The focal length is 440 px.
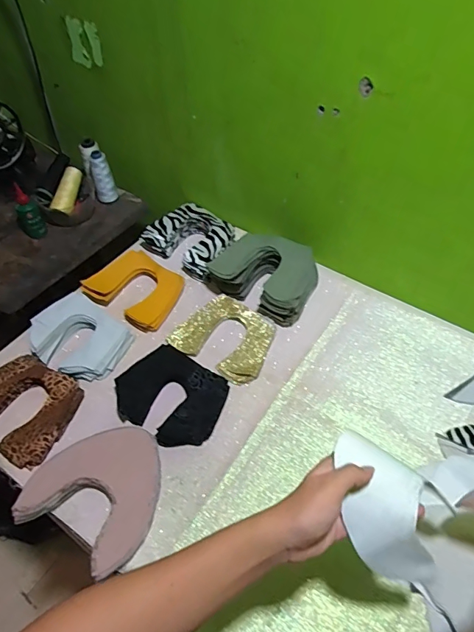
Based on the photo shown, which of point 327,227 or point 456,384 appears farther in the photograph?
point 327,227

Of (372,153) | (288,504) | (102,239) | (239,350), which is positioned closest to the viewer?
(288,504)

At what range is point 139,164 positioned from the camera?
1031 millimetres

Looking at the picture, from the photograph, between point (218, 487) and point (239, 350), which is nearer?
point (218, 487)

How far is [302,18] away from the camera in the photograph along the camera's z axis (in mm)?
595

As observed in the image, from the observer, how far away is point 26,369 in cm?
70.2

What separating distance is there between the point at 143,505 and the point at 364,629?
0.964 feet

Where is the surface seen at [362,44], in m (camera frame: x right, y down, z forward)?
(0.161, -0.349, 0.561)

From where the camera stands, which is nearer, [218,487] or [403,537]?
[403,537]

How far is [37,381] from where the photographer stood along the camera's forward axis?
706mm

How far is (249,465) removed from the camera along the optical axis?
612 mm

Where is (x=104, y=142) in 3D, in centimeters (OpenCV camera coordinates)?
(-32.1, -42.1, 106.0)

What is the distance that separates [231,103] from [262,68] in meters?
0.093

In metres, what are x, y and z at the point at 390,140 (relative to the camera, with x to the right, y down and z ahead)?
(0.220, -0.252, 0.626)

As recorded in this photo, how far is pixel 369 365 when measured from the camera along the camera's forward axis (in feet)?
2.328

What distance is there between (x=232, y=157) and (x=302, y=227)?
0.190 metres

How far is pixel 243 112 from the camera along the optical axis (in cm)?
75.3

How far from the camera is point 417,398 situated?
669 millimetres

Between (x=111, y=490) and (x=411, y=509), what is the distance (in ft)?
1.232

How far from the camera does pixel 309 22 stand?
1.944 feet

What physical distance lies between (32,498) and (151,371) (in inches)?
9.16

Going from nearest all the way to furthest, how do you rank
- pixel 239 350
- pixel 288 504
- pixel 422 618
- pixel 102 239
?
pixel 288 504, pixel 422 618, pixel 239 350, pixel 102 239

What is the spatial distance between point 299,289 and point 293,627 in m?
0.472
